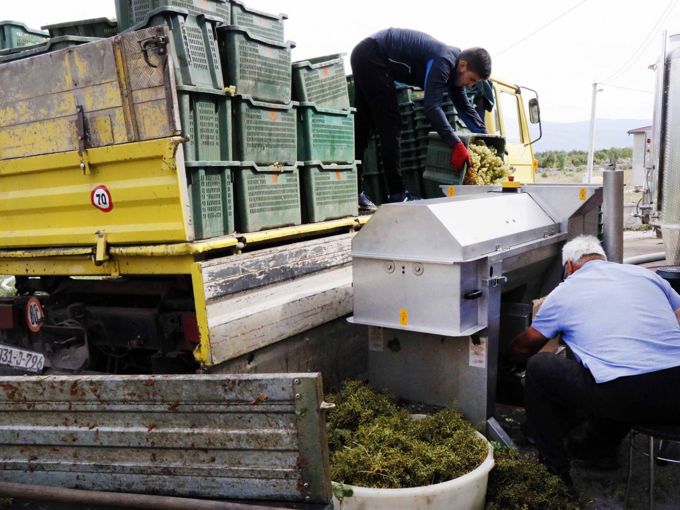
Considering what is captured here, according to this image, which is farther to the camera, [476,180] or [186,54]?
[476,180]

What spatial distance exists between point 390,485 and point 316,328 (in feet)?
4.74

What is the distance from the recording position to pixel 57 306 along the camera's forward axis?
392cm

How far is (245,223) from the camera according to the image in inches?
135

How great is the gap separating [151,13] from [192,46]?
0.81ft

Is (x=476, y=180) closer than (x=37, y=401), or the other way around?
(x=37, y=401)

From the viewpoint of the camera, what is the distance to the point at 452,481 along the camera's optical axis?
8.26 ft

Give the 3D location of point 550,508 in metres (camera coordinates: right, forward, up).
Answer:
(0.97, 2.66, -1.17)

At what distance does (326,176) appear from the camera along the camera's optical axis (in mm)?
4116

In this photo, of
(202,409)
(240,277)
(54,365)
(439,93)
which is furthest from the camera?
(439,93)

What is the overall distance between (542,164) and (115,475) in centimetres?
4966

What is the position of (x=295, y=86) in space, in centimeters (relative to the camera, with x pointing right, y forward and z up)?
(-30, 395, 115)

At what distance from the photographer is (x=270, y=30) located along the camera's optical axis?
3739 millimetres

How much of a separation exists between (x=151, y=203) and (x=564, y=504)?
255 centimetres

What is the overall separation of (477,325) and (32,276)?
2.91 meters

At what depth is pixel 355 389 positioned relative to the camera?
10.7 ft

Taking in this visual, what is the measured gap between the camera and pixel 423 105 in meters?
5.29

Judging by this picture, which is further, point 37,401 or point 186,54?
point 186,54

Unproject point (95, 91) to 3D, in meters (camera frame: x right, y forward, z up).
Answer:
(-1.33, 3.18, 0.89)

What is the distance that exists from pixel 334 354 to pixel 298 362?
1.22 ft

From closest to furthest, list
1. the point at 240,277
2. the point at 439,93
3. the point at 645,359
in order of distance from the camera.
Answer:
the point at 645,359, the point at 240,277, the point at 439,93

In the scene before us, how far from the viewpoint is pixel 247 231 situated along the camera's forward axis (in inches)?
136

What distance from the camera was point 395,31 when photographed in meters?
5.02
